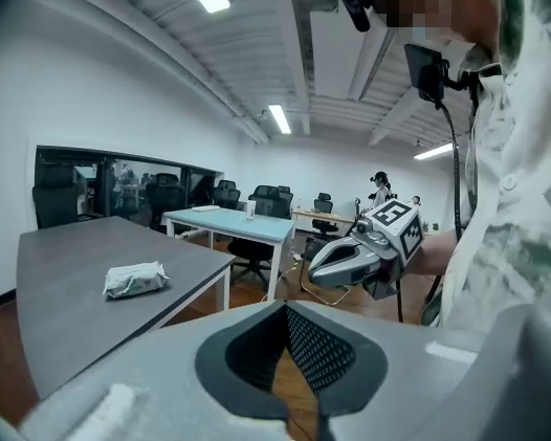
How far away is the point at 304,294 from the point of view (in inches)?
65.78

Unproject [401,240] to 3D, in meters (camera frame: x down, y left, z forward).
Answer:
(0.026, -0.172, 0.180)

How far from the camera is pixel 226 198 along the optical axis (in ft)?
9.152

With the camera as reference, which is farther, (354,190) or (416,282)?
(354,190)

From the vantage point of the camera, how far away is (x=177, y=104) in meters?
1.982

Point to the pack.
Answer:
[135,279]

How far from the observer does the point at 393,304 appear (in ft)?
5.004

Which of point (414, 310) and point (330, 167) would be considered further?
point (330, 167)

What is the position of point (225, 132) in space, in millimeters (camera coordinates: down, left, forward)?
(-2096, 1189, 3431)

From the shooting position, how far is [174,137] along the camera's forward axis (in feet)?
7.132

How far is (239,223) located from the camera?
4.629 feet

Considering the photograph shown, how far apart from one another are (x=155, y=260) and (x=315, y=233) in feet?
12.593

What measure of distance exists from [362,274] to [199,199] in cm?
385.4

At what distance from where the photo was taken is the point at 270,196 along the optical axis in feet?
6.376

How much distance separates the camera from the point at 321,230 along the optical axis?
3656 millimetres

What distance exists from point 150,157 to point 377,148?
480.6 centimetres

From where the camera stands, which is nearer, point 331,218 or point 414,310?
point 414,310

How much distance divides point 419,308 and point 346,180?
3.219 meters
